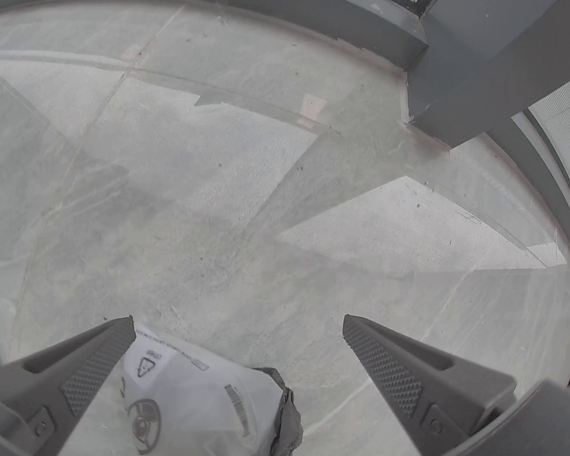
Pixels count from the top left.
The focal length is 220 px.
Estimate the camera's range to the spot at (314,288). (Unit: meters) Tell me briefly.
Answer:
Roughly 0.16m.
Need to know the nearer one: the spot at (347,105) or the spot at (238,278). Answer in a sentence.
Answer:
The spot at (238,278) is in front.
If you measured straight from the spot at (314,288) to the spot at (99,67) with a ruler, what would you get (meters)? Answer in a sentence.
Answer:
The distance is about 0.26m.
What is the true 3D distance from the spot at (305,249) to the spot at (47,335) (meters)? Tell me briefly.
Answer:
Just about 0.21m.
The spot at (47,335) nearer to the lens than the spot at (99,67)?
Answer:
yes
